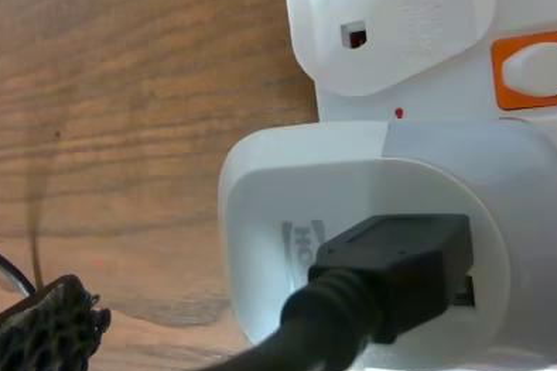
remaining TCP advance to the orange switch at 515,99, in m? 0.02m
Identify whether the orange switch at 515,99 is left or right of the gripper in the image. right
